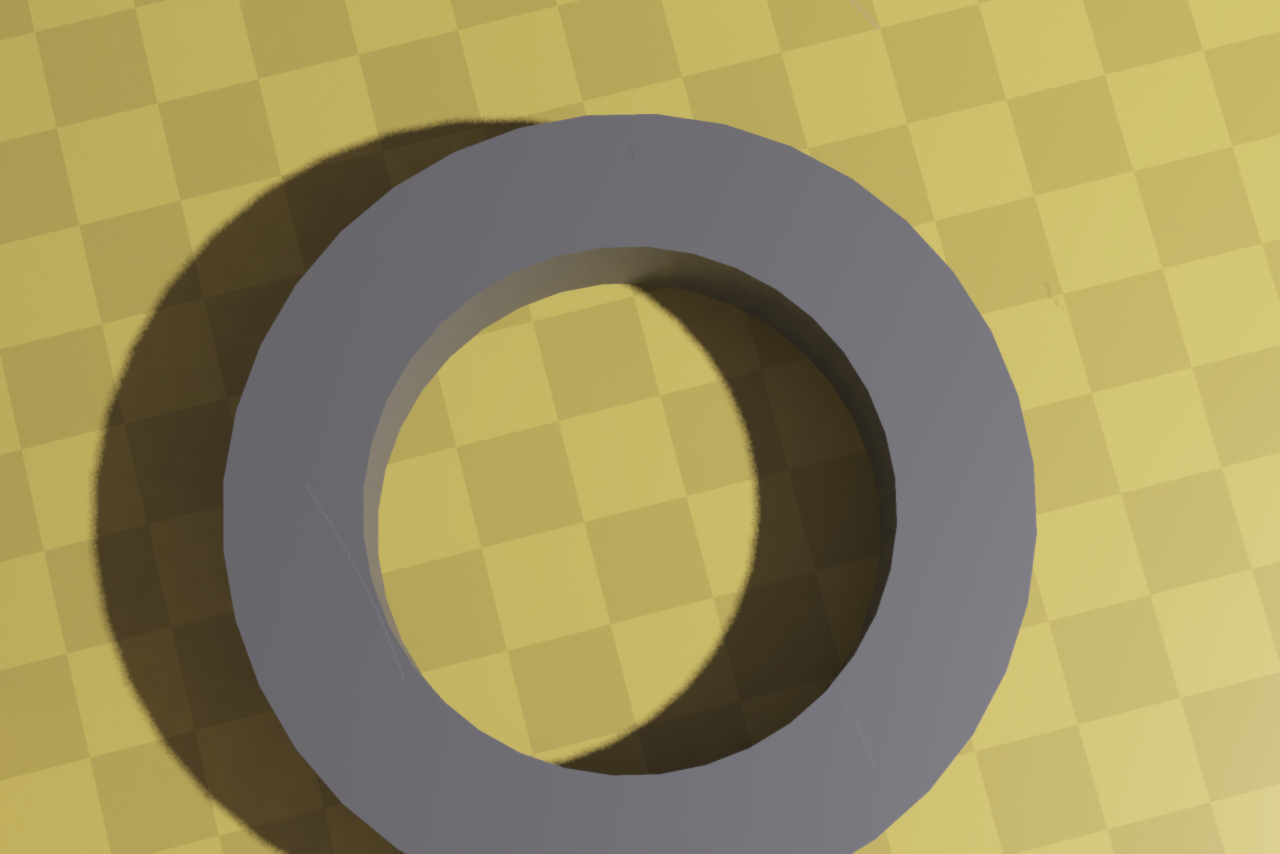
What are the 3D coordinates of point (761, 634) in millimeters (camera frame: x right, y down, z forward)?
(18, 31, 404)

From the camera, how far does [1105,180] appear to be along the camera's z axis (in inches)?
16.37

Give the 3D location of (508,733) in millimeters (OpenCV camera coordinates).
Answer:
(-20, 46, 401)

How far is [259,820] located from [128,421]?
64 mm

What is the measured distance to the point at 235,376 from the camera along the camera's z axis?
41.0 centimetres

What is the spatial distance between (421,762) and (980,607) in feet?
0.268

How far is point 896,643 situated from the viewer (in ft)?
1.245

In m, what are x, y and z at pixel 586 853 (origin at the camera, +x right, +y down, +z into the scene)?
(-0.007, 0.059, 0.374)

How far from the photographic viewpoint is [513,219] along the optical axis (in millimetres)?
389

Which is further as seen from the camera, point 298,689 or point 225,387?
point 225,387

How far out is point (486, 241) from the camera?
38.9 cm

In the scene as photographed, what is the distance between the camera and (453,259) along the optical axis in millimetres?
388

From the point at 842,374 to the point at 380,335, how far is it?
6.8 centimetres

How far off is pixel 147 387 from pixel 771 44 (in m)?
0.110

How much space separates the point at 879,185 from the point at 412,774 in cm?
11.7

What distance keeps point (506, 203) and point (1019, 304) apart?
0.082 meters

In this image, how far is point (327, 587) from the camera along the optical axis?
380 mm

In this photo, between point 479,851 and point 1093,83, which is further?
point 1093,83

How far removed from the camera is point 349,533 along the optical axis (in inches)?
15.02

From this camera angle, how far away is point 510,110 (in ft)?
1.368
